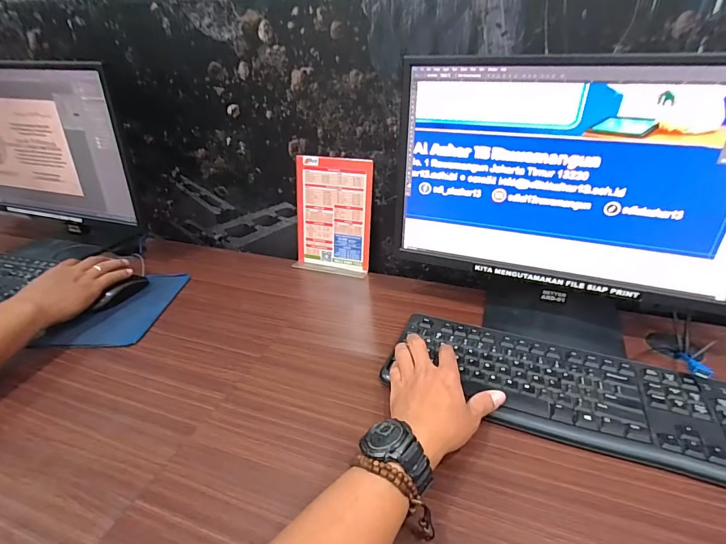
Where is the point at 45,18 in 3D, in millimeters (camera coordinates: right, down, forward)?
(-646, -515, 785)

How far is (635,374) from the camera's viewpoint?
0.469 m

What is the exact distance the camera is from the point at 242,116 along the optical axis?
0.731 meters

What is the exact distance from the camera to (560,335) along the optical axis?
0.545 m

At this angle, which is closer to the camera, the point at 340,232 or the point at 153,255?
the point at 340,232

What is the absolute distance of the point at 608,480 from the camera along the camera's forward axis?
0.366 m

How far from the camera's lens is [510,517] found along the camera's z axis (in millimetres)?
343

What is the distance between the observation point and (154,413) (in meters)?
0.440

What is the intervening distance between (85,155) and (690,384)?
101.2cm

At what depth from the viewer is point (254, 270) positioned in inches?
30.42

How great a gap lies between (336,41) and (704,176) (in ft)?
1.757

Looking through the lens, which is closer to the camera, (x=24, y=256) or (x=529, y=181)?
(x=529, y=181)

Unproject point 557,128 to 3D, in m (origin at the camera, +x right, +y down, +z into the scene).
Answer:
(0.239, -0.177, 0.476)

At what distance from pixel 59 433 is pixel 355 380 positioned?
331mm

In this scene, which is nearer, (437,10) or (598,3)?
(598,3)

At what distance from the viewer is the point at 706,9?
0.466 m

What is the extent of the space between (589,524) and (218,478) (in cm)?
34.1

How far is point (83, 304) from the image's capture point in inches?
22.66

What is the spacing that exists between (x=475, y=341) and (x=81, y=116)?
772mm

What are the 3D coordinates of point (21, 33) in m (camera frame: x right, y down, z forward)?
(-0.722, -0.505, 0.816)

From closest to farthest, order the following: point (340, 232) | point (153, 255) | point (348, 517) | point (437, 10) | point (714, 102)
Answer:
point (348, 517)
point (714, 102)
point (437, 10)
point (340, 232)
point (153, 255)

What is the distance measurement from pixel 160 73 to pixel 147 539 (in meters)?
0.767

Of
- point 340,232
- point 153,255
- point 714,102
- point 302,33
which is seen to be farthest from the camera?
point 153,255
